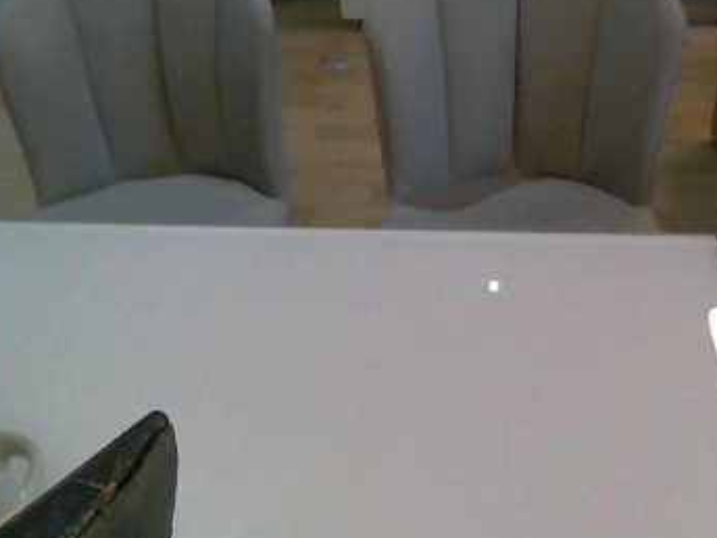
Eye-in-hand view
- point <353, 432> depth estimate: 590 millimetres
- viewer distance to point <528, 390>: 609 millimetres
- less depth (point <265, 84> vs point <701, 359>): Point <701, 359>
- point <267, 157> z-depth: 1422 millimetres
